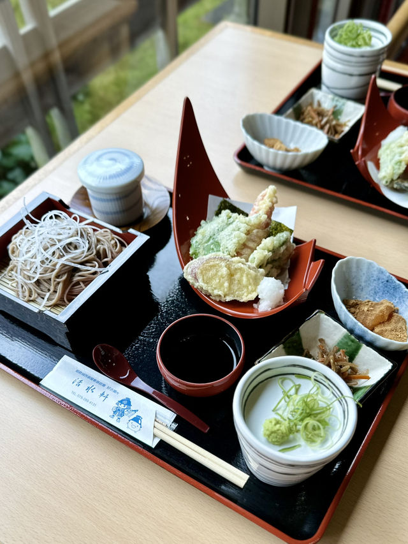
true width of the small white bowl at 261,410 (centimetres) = 9.0
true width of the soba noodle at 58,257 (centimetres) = 10.2
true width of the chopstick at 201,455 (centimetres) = 1.0
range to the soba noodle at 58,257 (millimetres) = 677
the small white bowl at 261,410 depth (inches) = 22.7
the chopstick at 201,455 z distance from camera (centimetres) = 58.5
